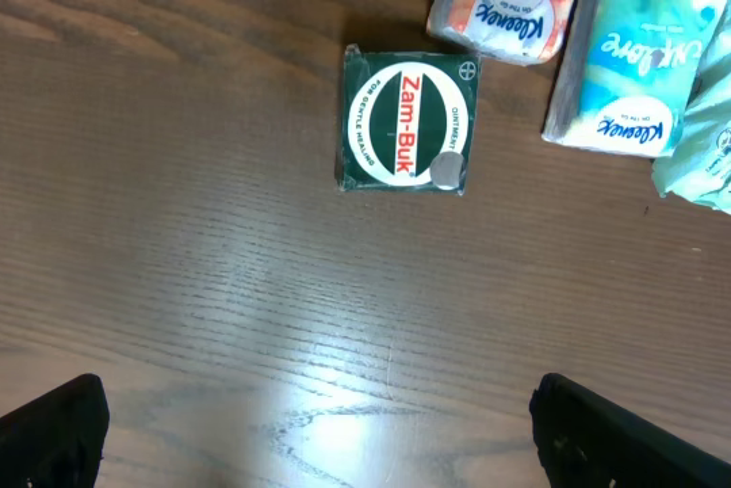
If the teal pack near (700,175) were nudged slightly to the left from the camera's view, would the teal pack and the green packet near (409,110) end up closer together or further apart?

Closer together.

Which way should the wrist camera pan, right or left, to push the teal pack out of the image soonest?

Left.

